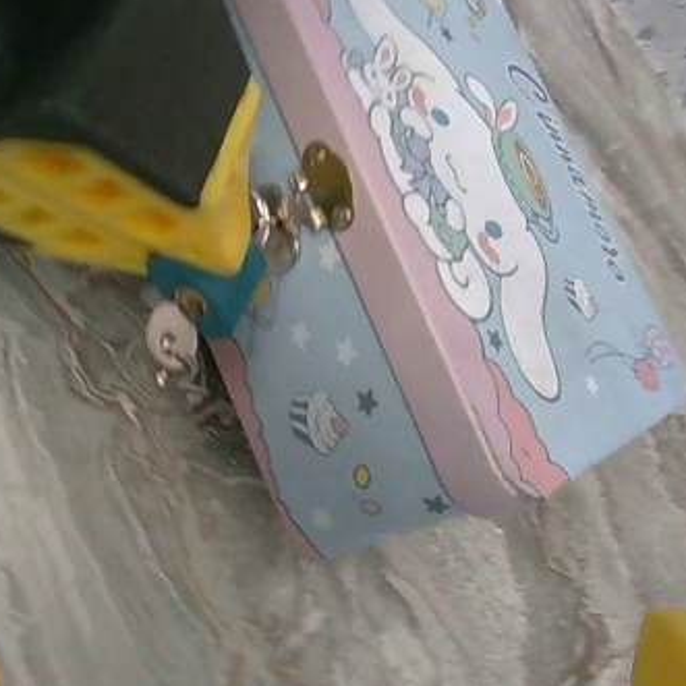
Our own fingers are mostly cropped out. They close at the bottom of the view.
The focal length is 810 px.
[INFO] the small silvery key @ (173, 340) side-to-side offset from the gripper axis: 3 centimetres left
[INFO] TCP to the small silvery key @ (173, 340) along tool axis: 8 centimetres
